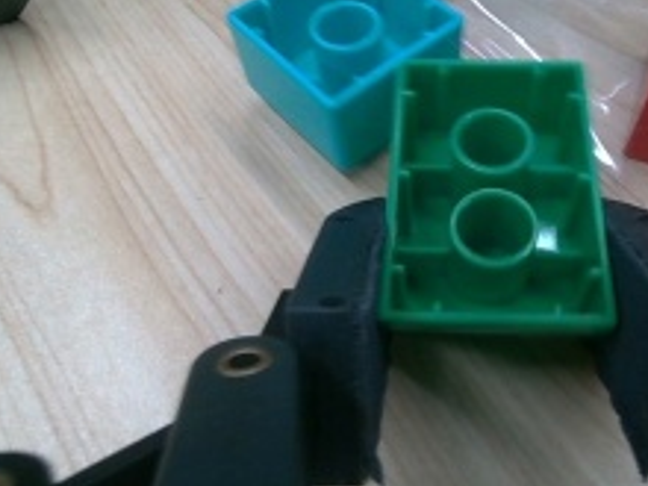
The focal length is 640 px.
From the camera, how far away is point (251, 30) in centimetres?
11.0

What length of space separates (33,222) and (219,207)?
0.113 feet

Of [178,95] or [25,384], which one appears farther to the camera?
[178,95]

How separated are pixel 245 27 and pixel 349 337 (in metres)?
0.06

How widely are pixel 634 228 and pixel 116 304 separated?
0.287 feet

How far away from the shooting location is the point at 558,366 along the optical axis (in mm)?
102

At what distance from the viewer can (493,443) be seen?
0.10 metres

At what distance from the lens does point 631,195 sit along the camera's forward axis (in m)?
0.12

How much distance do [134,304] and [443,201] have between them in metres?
0.06

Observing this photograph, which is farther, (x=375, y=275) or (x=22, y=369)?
(x=22, y=369)

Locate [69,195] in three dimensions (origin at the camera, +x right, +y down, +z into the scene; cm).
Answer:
(-4.8, -0.9, 13.3)

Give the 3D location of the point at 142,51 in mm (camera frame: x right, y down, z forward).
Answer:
(-40, -43, 151)

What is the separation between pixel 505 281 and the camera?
0.260ft

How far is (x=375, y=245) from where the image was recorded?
8.2 centimetres

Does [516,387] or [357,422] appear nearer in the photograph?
[357,422]

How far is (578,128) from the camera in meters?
0.08

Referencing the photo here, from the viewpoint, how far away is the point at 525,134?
0.08 meters
